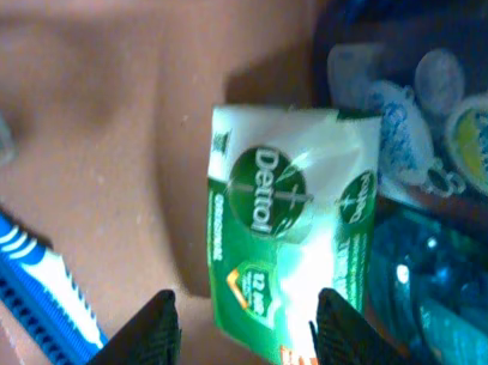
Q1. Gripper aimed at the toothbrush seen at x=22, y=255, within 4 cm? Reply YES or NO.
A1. NO

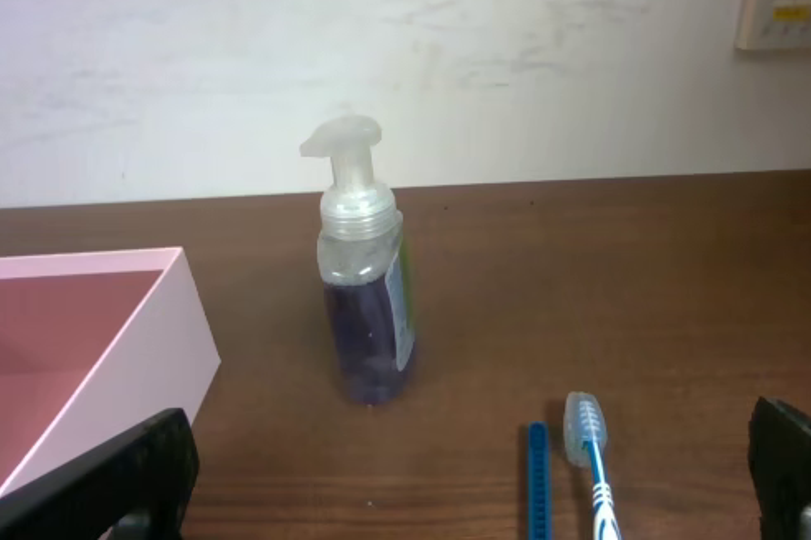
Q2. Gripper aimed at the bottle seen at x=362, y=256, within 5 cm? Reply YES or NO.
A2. NO

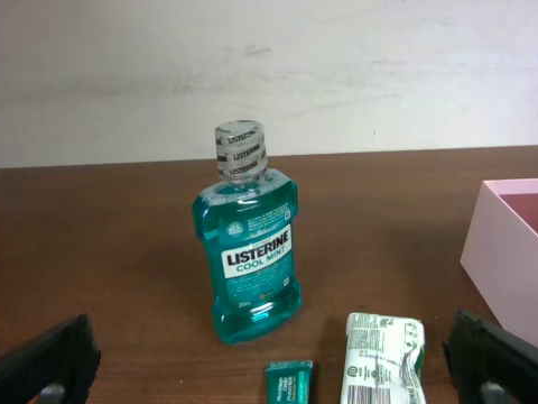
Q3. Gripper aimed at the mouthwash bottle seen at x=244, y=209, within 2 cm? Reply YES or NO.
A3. NO

